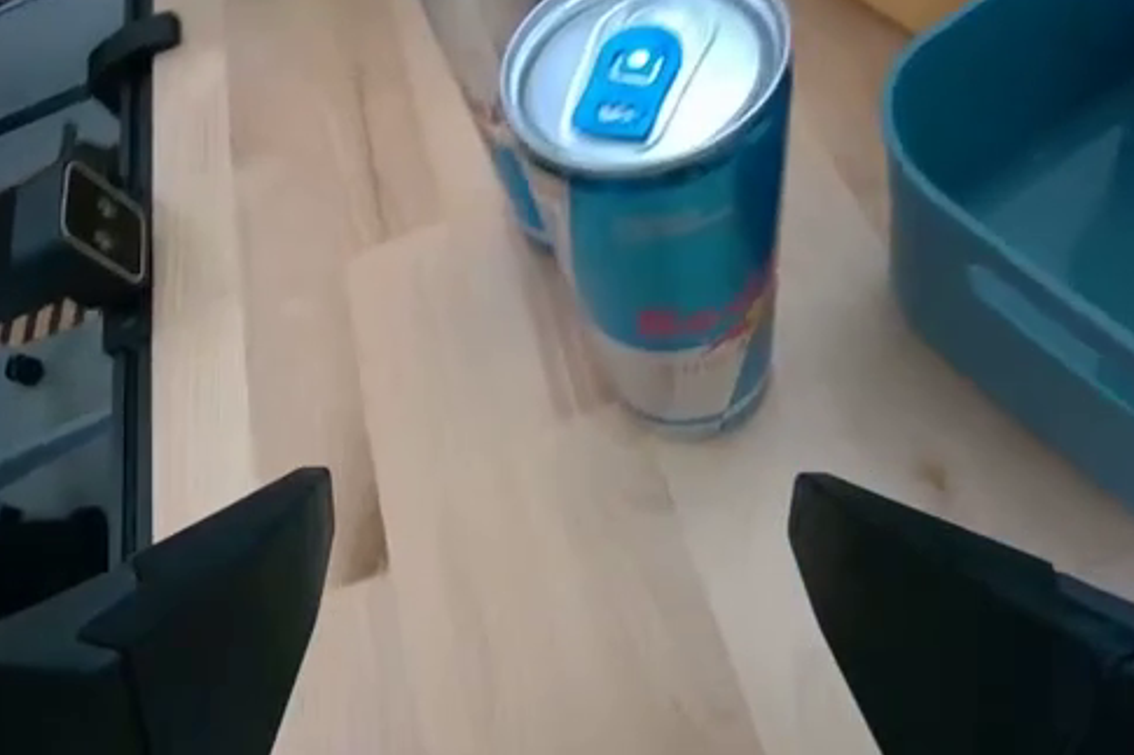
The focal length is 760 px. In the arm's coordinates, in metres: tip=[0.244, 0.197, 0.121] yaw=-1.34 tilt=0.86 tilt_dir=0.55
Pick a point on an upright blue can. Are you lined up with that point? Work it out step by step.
Upright blue can: at (662, 183)
Going straight down, the gripper lands at: (681, 608)
Error right in the image ~ 0.018 m, ignoring height (the point only appears left of the landing spot because of the viewpoint)
Error up in the image ~ 0.055 m
Image right, in the arm's axes = (cos(yaw), sin(yaw)) = (cos(-1.34), sin(-1.34)) = (0.229, -0.973)
Image up, in the arm's axes = (-sin(yaw), cos(yaw)) = (0.973, 0.229)
Move = error right * image right + error up * image up = 0.018 * (0.229, -0.973) + 0.055 * (0.973, 0.229) = (0.058, -0.005) m
New position = tip + move = (0.244, 0.197) + (0.058, -0.005) = (0.302, 0.192) m
Length of the move = sqrt(0.058**2 + (-0.005)**2) = 0.058 m
Lined up (within 0.02 m)? 0.058 >= 0.02, so no
